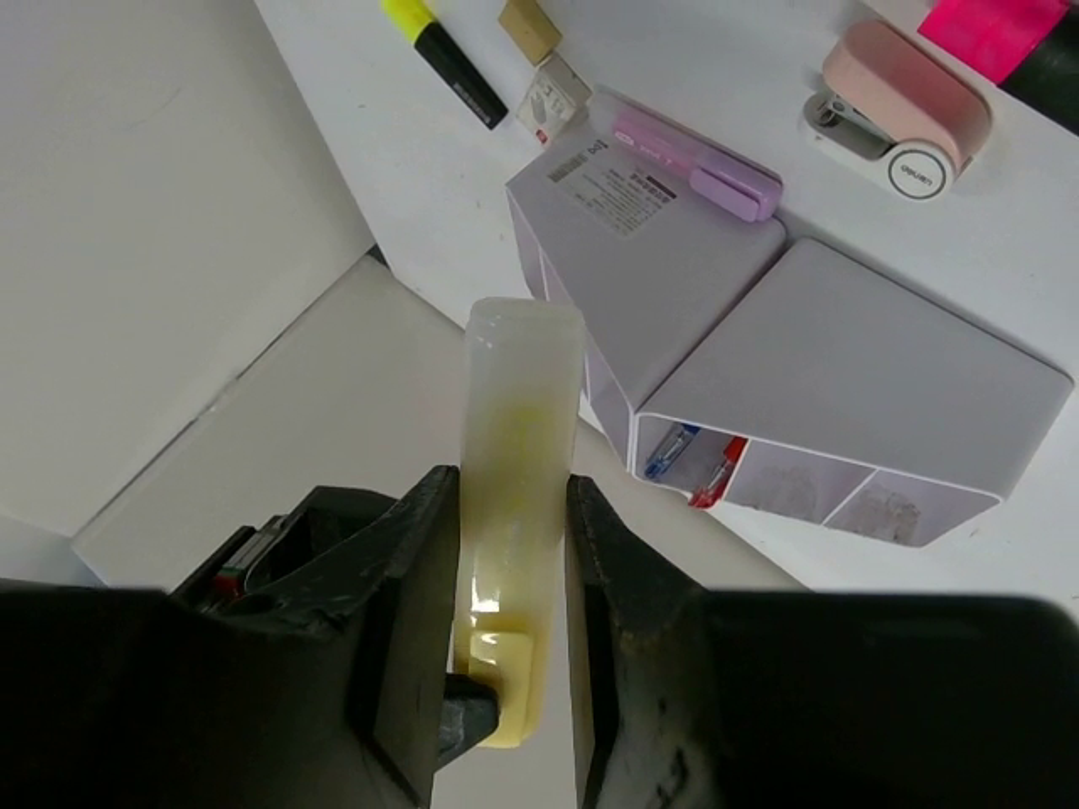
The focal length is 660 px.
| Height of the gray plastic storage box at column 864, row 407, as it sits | 5.1in |
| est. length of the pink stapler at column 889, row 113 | 2.5in |
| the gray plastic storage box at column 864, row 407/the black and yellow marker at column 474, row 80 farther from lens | The black and yellow marker |
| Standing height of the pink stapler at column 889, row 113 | 1.1in |
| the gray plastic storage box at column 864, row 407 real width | 5.8in |
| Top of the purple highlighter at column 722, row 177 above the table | 0.7in |
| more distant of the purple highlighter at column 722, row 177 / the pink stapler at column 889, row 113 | The purple highlighter |
